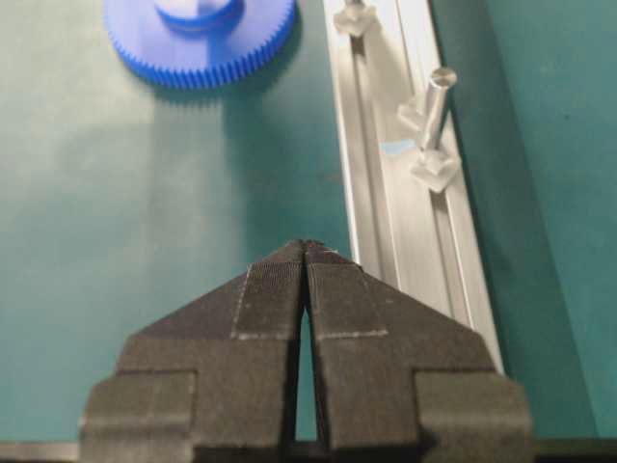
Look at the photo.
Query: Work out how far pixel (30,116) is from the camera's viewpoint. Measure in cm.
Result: 37.9 centimeters.
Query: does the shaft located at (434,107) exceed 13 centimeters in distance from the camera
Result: Yes.
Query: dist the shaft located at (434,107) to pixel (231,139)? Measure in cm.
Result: 12.6 centimeters.
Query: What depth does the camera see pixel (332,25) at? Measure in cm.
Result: 36.6 centimeters.
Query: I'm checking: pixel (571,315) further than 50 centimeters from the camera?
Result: No.
